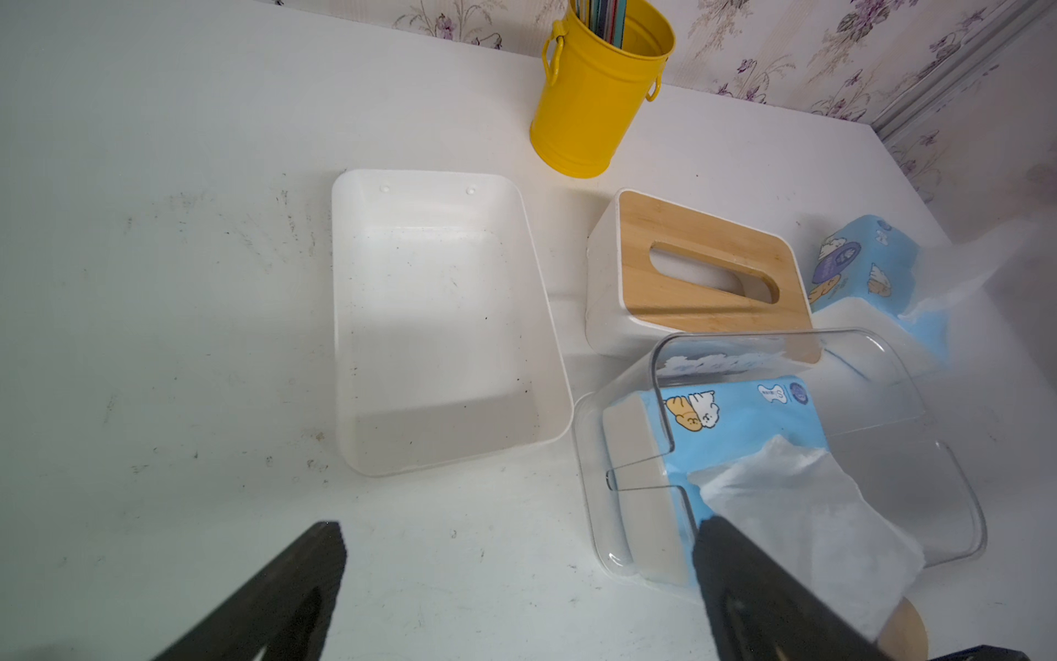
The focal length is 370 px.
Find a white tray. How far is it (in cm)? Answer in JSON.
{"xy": [453, 384], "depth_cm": 25.8}
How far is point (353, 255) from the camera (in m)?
0.278
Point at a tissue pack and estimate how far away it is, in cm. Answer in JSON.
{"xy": [860, 290], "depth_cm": 33.2}
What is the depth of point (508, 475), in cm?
24.5
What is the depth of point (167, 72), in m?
0.303
